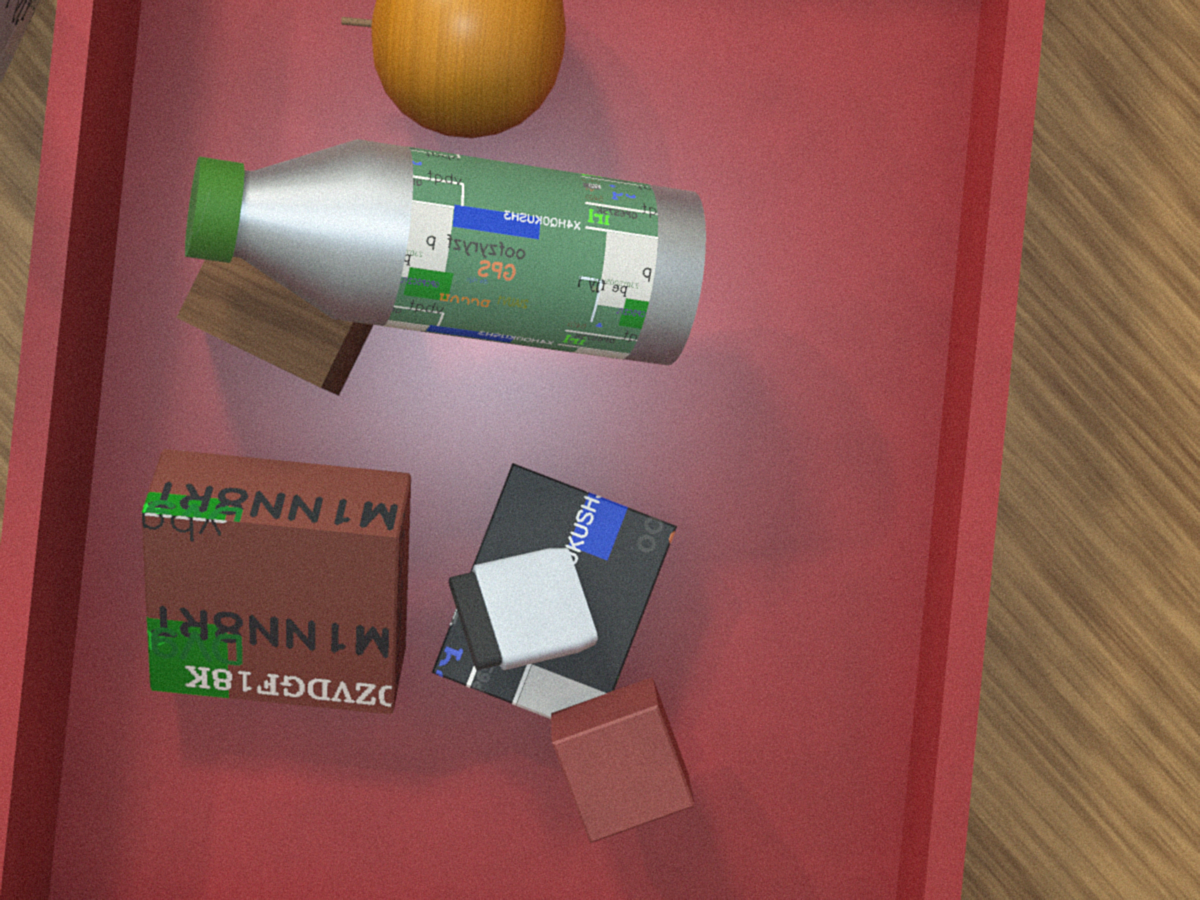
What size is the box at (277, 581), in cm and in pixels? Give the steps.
True span ≈ 8.2 cm
Opposite edges: (144, 568), (407, 594)
Span in pixels = sqrt((407 - 144)^2 + (594 - 568)^2) = 264 px
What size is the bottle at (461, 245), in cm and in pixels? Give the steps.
True span ≈ 15.3 cm
Opposite edges: (189, 206), (701, 281)
Span in pixels = sqrt((701 - 189)^2 + (281 - 206)^2) = 517 px
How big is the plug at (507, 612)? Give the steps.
True span ≈ 4.0 cm
Opposite edges: (462, 624), (583, 594)
Span in pixels = sqrt((583 - 462)^2 + (624 - 594)^2) = 125 px
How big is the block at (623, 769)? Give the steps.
True span ≈ 4.4 cm
Opposite edges: (598, 696), (643, 824)
Span in pixels = sqrt((643 - 598)^2 + (824 - 696)^2) = 136 px
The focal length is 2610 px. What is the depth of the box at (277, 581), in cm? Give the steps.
Distance = focal length * true span / span in pixels = 2610 * 8.2 / 264 = 81.1 cm
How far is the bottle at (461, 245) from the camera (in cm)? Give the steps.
Distance = focal length * true span / span in pixels = 2610 * 15.3 / 517 = 77.2 cm
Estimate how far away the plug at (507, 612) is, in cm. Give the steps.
Distance = focal length * true span / span in pixels = 2610 * 4.0 / 125 = 83.5 cm
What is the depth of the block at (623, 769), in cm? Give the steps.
Distance = focal length * true span / span in pixels = 2610 * 4.4 / 136 = 84.4 cm
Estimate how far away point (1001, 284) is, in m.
0.79
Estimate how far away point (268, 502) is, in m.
0.80
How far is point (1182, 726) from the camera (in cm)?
86.1
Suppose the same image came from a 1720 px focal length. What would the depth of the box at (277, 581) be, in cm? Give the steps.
Distance = focal length * true span / span in pixels = 1720 * 8.2 / 264 = 53.4 cm
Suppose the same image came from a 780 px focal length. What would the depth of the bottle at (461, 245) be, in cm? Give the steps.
Distance = focal length * true span / span in pixels = 780 * 15.3 / 517 = 23.1 cm
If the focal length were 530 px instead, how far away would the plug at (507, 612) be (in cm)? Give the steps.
Distance = focal length * true span / span in pixels = 530 * 4.0 / 125 = 17.0 cm
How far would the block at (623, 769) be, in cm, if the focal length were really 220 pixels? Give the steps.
Distance = focal length * true span / span in pixels = 220 * 4.4 / 136 = 7.1 cm
